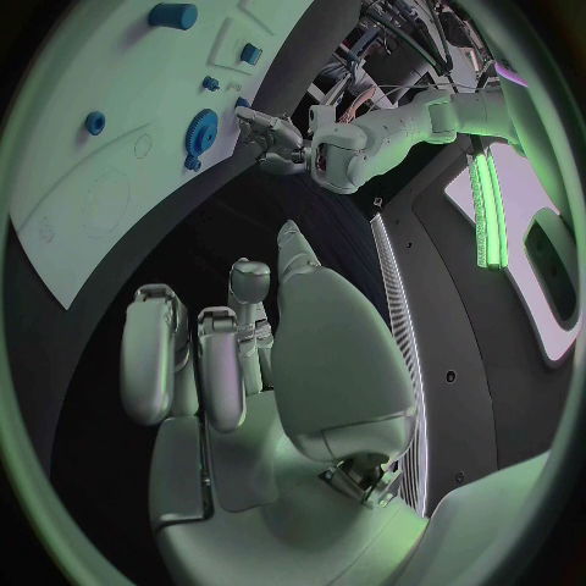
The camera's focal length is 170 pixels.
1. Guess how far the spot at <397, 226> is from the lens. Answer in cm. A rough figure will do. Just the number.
204
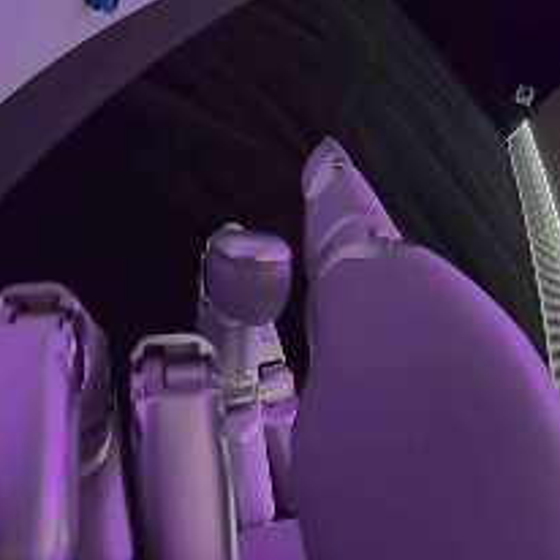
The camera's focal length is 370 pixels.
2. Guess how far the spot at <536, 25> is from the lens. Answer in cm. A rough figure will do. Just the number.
200
